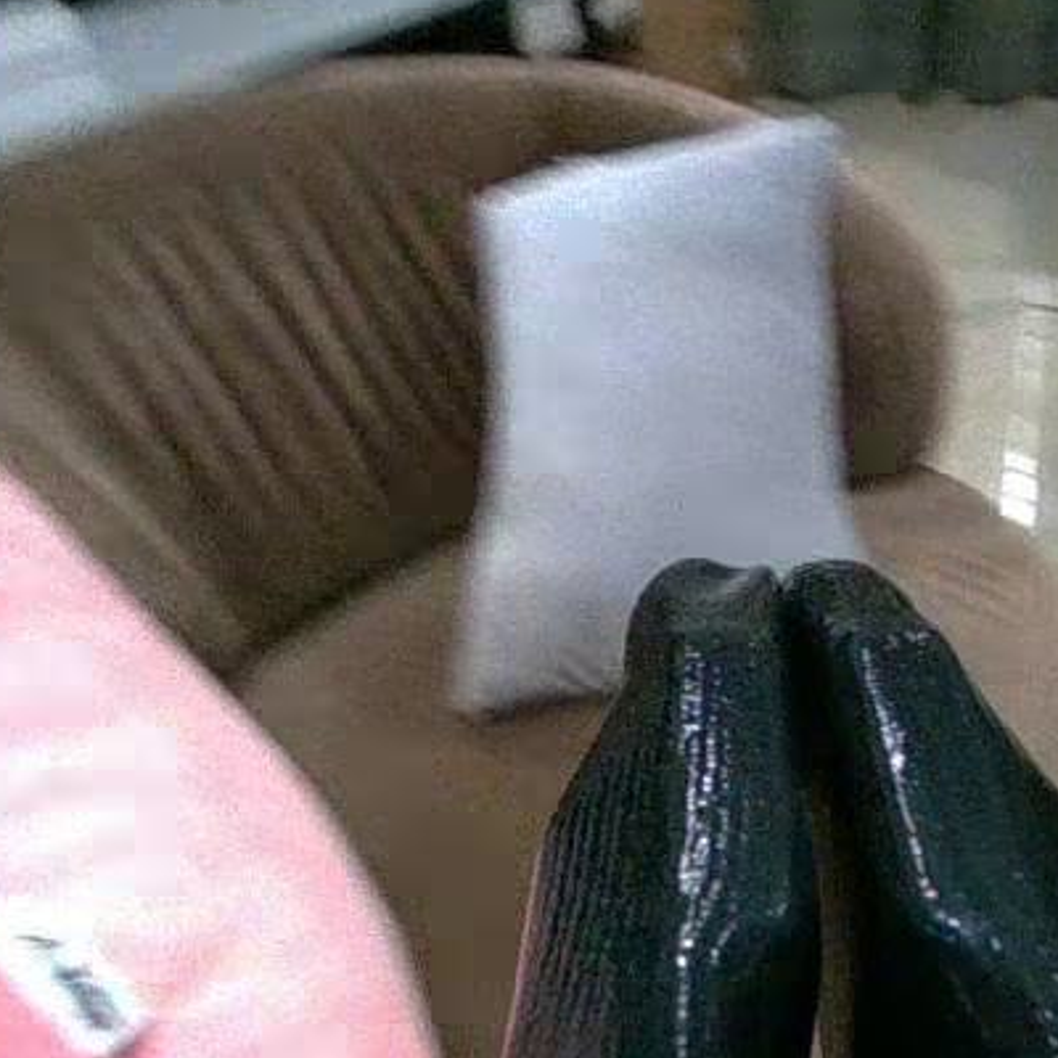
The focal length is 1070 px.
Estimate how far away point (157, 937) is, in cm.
21.1
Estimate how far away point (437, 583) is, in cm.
85.4
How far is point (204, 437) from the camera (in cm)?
76.1
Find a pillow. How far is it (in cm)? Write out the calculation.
Position in the image: (659, 279)
Opposite edges: (494, 424), (837, 404)
Size in the image = sqrt((837 - 494)^2 + (424 - 404)^2) = 344 px
Real size: about 23.1 cm
Distance = focal length * real size / size in the image = 1070 * 23.1 / 344 = 71.9 cm
